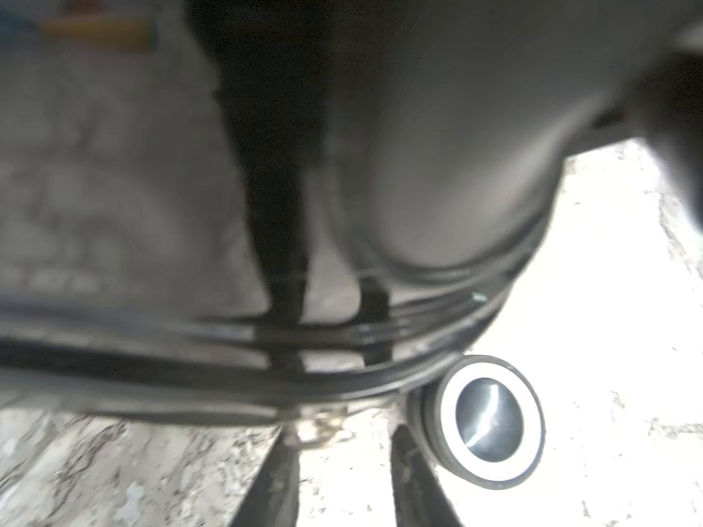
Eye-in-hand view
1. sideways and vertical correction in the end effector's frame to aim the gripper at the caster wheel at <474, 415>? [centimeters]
7.0 centimeters right, then 5.5 centimeters down.
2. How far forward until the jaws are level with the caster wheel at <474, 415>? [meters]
0.050 meters.
